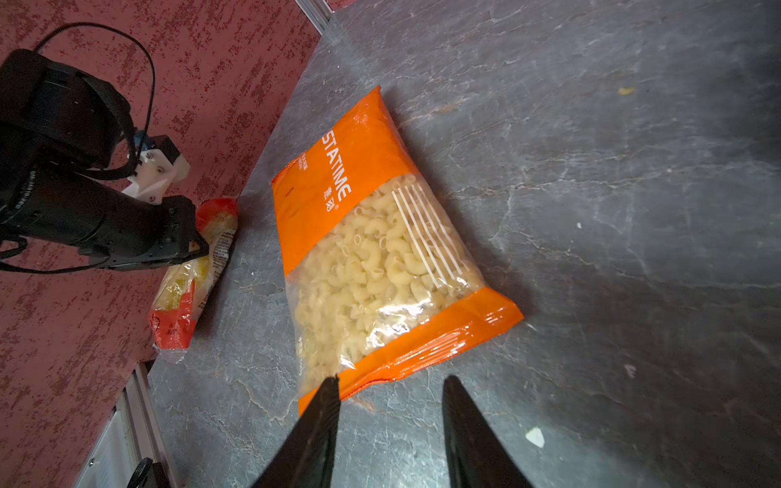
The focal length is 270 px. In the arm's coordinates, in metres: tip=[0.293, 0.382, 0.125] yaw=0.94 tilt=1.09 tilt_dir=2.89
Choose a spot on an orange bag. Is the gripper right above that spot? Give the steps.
Orange bag: pixel (371, 253)
Spot straight below the gripper: (483, 396)
Offset right in the image ≈ -0.059 m
Offset up in the image ≈ 0.093 m
Image right, in the arm's axes = (cos(yaw), sin(yaw)) = (cos(0.94), sin(0.94)) = (0.590, 0.808)
Image up, in the arm's axes = (-sin(yaw), cos(yaw)) = (-0.808, 0.590)
Move = offset right · image right + offset up · image up = -0.059 · (0.590, 0.808) + 0.093 · (-0.808, 0.590) = (-0.110, 0.007) m
Target = tip + move = (0.293, 0.382) + (-0.110, 0.007) = (0.183, 0.389) m
Length of the move = √((-0.110)² + 0.007²) = 0.110 m
Lined up (within 0.02 m)? 0.110 ≥ 0.02, so no
